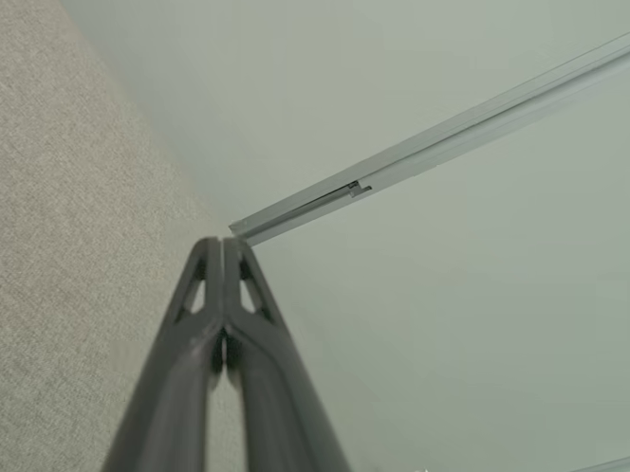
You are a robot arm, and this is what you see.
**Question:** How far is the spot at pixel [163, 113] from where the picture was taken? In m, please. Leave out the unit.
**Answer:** 0.714

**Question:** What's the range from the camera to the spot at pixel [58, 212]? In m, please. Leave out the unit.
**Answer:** 0.233

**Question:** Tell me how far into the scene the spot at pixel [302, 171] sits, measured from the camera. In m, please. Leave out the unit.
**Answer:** 0.797

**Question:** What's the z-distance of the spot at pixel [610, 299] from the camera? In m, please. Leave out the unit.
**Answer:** 1.012

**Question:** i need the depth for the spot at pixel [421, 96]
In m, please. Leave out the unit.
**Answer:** 0.747

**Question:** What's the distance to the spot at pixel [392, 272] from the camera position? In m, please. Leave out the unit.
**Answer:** 0.943

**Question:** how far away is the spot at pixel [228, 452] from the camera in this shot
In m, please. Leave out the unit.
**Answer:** 0.296

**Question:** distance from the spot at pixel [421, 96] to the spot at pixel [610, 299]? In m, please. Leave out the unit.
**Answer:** 0.596

